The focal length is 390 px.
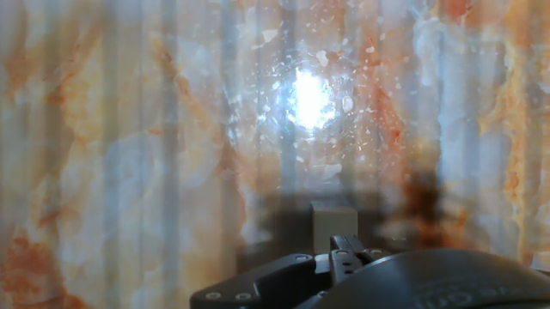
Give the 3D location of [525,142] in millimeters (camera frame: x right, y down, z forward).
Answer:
(182, -10, 290)

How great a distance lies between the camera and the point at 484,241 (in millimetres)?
293

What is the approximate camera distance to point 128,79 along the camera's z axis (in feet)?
0.976

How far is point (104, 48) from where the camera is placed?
0.297m

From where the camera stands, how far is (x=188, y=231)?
0.299 metres

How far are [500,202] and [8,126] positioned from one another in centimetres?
37.9

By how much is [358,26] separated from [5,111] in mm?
277

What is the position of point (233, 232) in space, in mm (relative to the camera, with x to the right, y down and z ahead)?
(-36, 58, 297)

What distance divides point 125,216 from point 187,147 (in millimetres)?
72

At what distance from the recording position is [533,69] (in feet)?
0.947

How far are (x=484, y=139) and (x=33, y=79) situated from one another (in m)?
0.345

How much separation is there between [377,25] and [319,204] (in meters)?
0.142

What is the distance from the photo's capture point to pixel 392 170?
293mm

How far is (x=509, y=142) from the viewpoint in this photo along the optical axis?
29.1 cm

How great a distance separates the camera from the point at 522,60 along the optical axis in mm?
289

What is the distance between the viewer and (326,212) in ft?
0.878

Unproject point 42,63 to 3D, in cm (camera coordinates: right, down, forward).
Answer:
(-18.2, -7.1, 29.8)

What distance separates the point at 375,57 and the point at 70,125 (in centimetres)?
23.8
